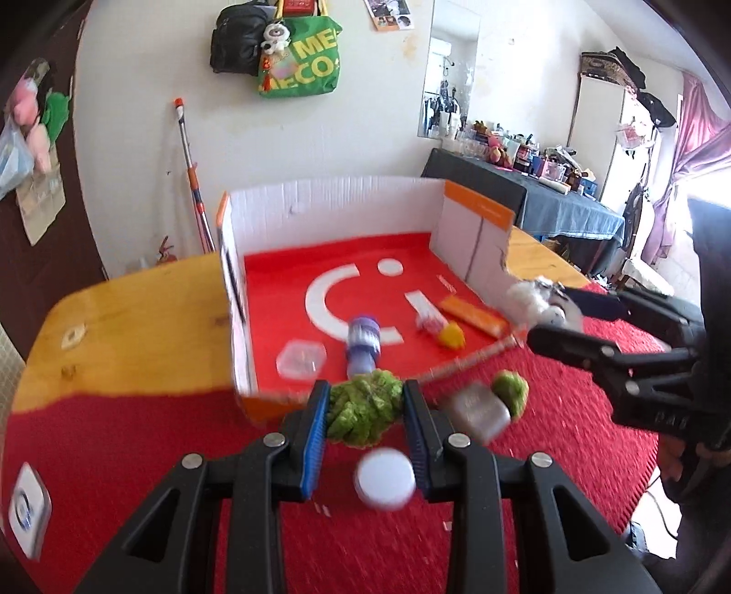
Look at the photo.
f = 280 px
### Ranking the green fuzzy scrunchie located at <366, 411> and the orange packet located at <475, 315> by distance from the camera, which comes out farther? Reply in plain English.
Of the green fuzzy scrunchie located at <366, 411> and the orange packet located at <475, 315>, the one farther from the camera is the orange packet.

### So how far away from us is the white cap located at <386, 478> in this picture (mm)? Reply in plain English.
The scene depth at the white cap located at <386, 478> is 154 mm.

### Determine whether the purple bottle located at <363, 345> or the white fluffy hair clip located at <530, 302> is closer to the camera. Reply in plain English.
In this photo, of the purple bottle located at <363, 345> and the white fluffy hair clip located at <530, 302>, the one closer to the camera is the white fluffy hair clip.

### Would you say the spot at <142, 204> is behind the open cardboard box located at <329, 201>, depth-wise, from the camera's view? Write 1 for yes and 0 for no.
1

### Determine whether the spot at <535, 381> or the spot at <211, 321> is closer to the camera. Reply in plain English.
Comparing how far the spot at <535, 381> and the spot at <211, 321> are from the camera, the nearer is the spot at <535, 381>.

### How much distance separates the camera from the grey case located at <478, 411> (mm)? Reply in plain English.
Along the camera's viewing axis, the grey case located at <478, 411> is 186 mm out.

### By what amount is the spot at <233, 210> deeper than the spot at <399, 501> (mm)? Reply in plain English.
The camera's distance to the spot at <233, 210> is greater than its distance to the spot at <399, 501> by 120 mm.

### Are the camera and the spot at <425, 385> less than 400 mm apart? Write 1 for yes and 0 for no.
1

